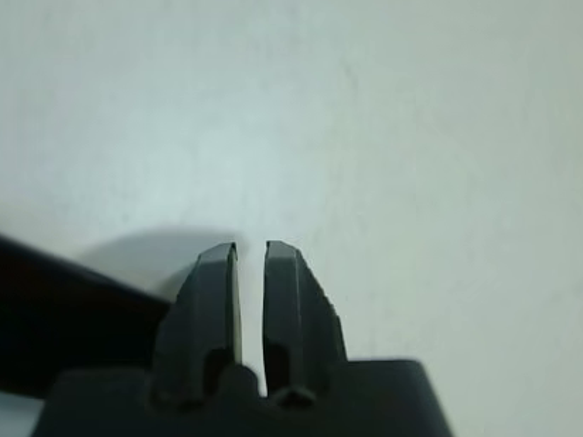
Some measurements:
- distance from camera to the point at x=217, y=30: 0.117 m.
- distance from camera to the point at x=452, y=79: 0.183 m.
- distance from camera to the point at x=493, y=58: 0.199 m.
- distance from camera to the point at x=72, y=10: 0.095 m.
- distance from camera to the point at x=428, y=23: 0.170 m.
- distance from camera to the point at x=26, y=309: 0.090 m.
